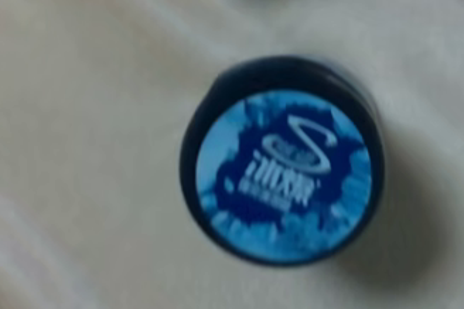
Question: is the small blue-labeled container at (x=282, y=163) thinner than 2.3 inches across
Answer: yes

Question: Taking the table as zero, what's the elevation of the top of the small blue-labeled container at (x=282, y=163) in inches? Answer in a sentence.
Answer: Measured up from the table, the highest point of the small blue-labeled container at (x=282, y=163) is at 3.5 inches.

